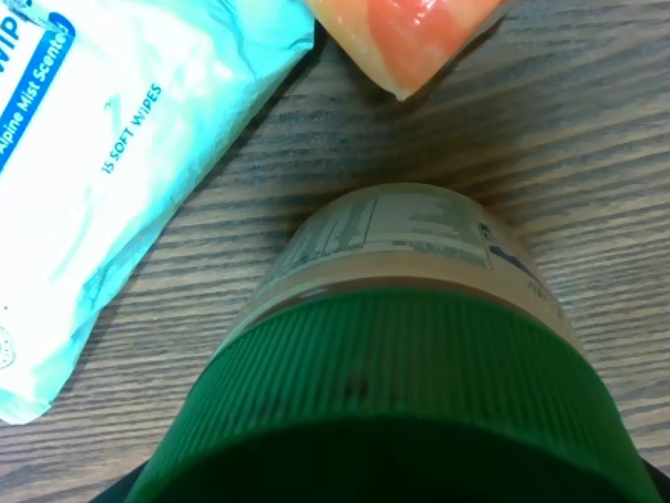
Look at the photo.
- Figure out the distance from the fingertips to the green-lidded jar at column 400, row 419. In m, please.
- approx. 0.051 meters
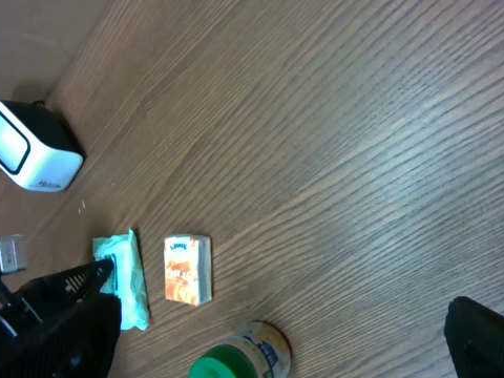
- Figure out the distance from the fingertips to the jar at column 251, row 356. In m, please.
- approx. 0.245 meters
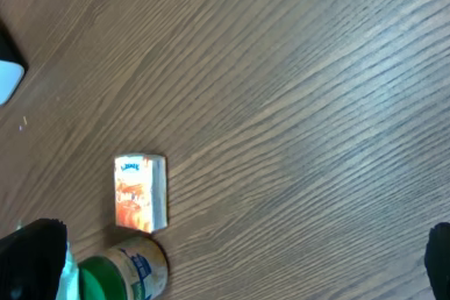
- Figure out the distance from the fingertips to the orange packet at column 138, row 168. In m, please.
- approx. 0.309 meters
